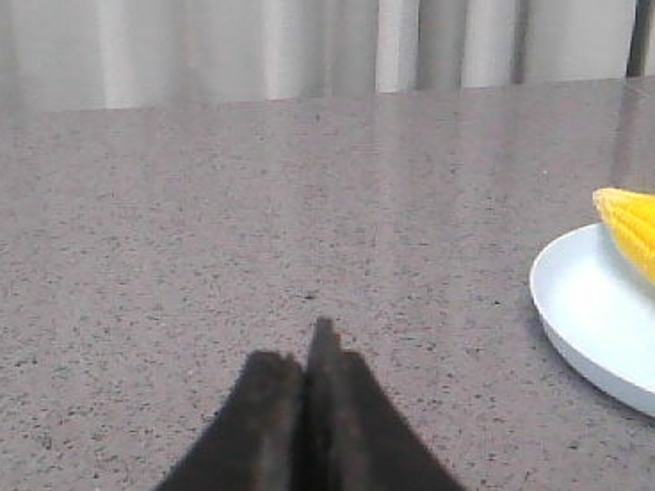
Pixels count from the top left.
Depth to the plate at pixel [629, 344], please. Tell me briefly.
Roughly 41.9 centimeters from the viewpoint.
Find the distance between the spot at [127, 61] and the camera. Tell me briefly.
It's roughly 73.4 centimeters from the lens.
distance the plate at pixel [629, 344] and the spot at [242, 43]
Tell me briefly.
Around 46.7 centimeters, point to point.
